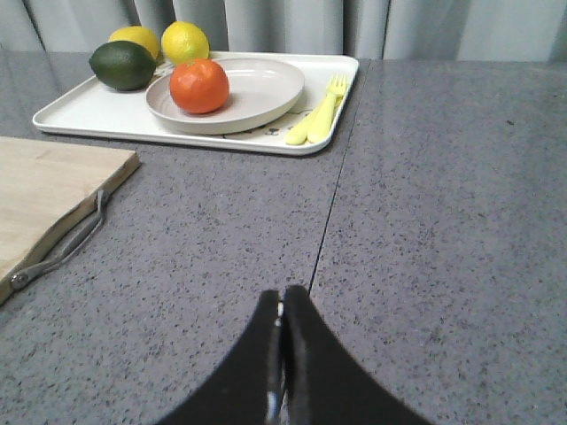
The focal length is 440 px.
If this picture were rotated 180 degrees, would the lemon at pixel <183, 40> end up to the right or left of the fork at pixel <320, 128>?

right

Suppose a caption reads 'the fork at pixel <320, 128> appears on the right side of the lemon at pixel <183, 40>'. Is the caption in error?

no

